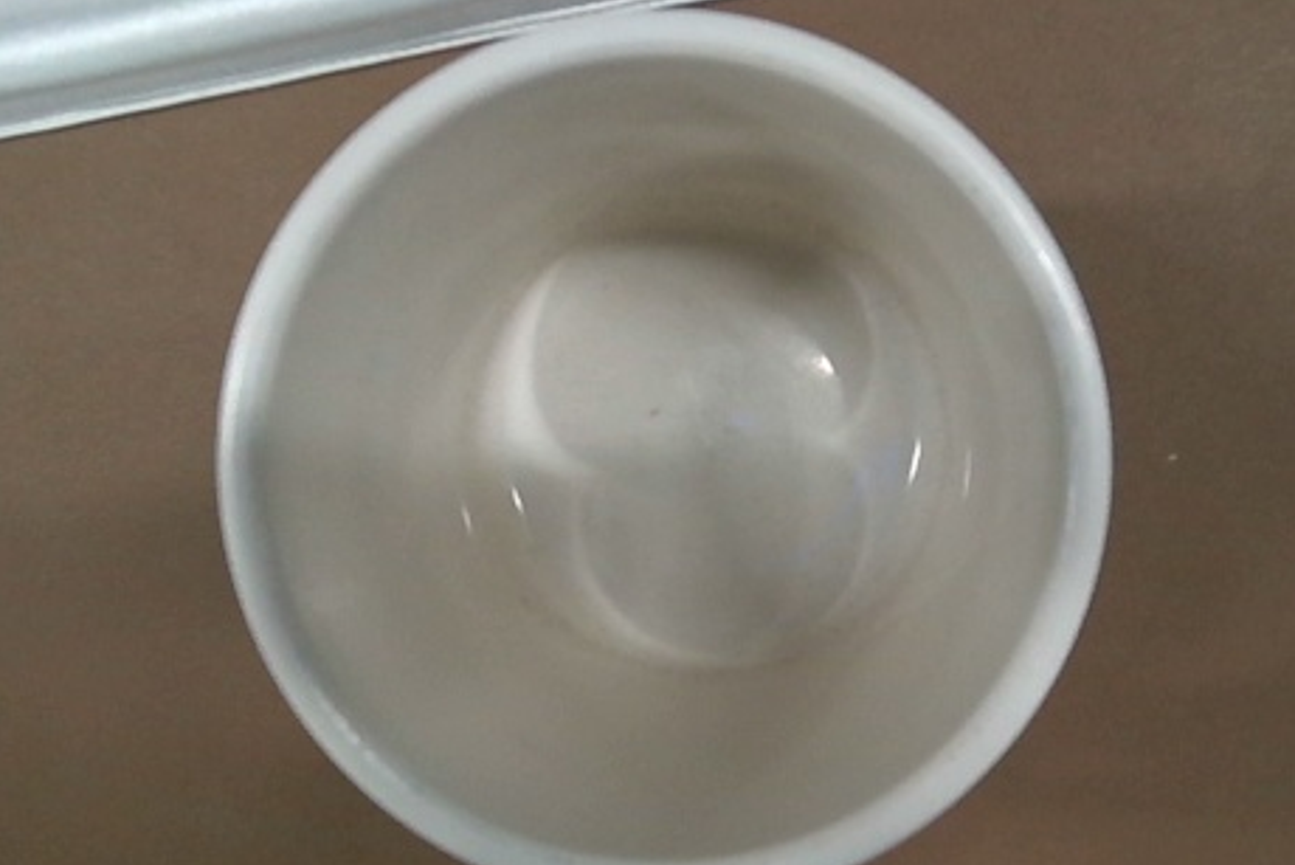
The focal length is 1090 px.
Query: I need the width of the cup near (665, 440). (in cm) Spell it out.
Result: Nine centimetres
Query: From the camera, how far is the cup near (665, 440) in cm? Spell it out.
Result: Nineteen centimetres
